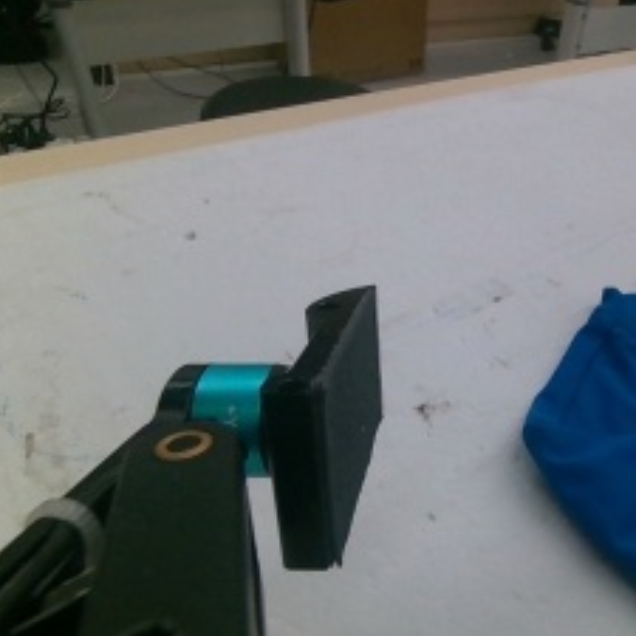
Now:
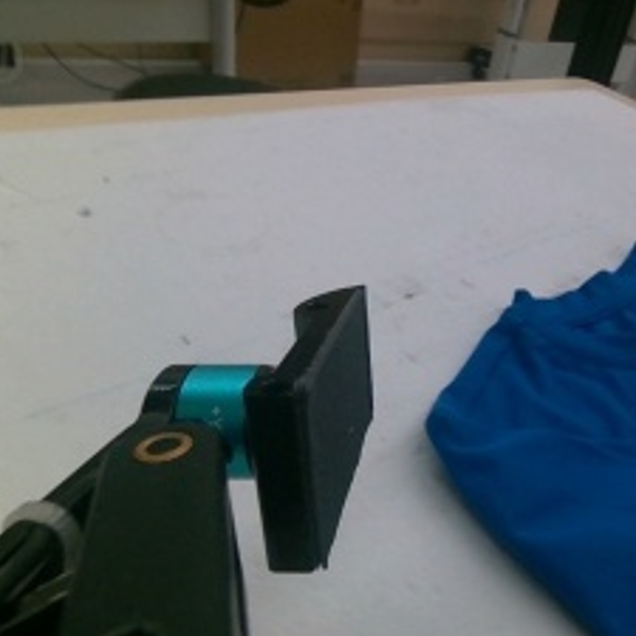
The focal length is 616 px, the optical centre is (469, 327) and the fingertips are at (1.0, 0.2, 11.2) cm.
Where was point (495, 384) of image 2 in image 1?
[589, 388]
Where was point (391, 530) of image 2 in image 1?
[493, 539]
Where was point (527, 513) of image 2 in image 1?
[629, 523]
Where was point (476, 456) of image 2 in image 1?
[574, 465]
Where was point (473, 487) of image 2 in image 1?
[573, 497]
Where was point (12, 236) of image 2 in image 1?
[131, 263]
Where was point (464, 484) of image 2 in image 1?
[564, 494]
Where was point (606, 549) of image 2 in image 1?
out of view
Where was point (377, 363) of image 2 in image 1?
[467, 369]
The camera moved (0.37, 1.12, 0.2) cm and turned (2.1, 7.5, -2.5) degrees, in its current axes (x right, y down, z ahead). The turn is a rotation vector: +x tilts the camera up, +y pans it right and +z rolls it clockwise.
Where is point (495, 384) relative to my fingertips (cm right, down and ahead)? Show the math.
Same point in image 1: (589, 388)
Lens distortion: small
Without the rotation = (589, 388) rotated by (-2.1, -7.5, 2.5) degrees = (504, 413)
Parallax in y = 413 - 384 = 29 px
Pixels from centre = 413 - 327 = 86 px
Depth = (focal length × move down - pixels from centre × move ahead) / parallax = (616 × 1.12 - 86 × 0.2) / 29 = (689.92 - 17.2) / 29 = 672.72 / 29 = 23.2 cm
Right of the camera = (x - centre x) × depth / focal length = (495 - 469) × 23.2 / 616 = 1.0 cm
Down from the camera = (y - centre y) × depth / focal length = (384 - 327) × 23.2 / 616 = 2.1 cm
Offset = (right, down, depth) - fingertips = (1.0, 2.1, 23.2) - (1.0, 0.2, 11.2) = (0.0, 1.9, 12.0) cm
Would the fingertips close on that exact spot? no
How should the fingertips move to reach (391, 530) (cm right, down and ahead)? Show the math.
Same point in image 1: (493, 539)
Lens distortion: small
Without the rotation = (493, 539) rotated by (-2.1, -7.5, 2.5) degrees = (402, 565)
Parallax in y = 565 - 530 = 35 px
Pixels from centre = 565 - 327 = 238 px
Depth = (focal length × move down - pixels from centre × move ahead) / parallax = (616 × 1.12 - 238 × 0.2) / 35 = (689.92 - 47.6) / 35 = 642.32 / 35 = 18.4 cm
Right of the camera = (x - centre x) × depth / focal length = (391 - 469) × 18.4 / 616 = -2.3 cm
Down from the camera = (y - centre y) × depth / focal length = (530 - 327) × 18.4 / 616 = 6.1 cm
Offset = (right, down, depth) - fingertips = (-2.3, 6.1, 18.4) - (1.0, 0.2, 11.2) = (-3.3, 5.9, 7.2) cm
Would the fingertips close on that exact spot? no
